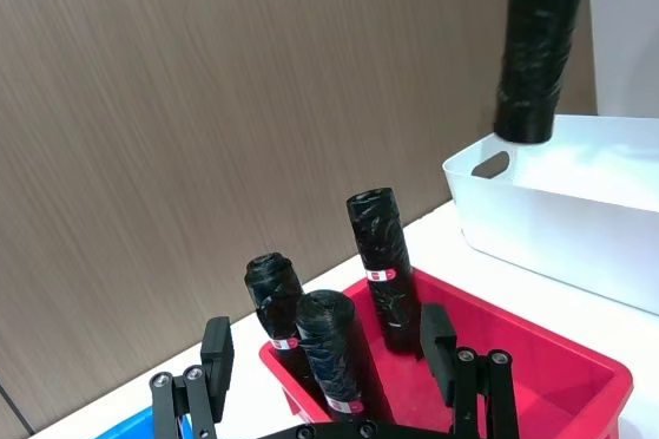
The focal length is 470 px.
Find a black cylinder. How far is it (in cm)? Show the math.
Location: (333, 339)
Edge pixels: (313, 370), (370, 350)
Size in the image = sqrt((370 - 313)^2 + (370 - 350)^2) = 60 px
Actual size ≈ 4.0 cm
Depth = focal length * actual size / size in the image = 470 * 4.0 / 60 = 31.3 cm
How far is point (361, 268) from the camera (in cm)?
64.1
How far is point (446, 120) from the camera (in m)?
0.71
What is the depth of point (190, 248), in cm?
56.3
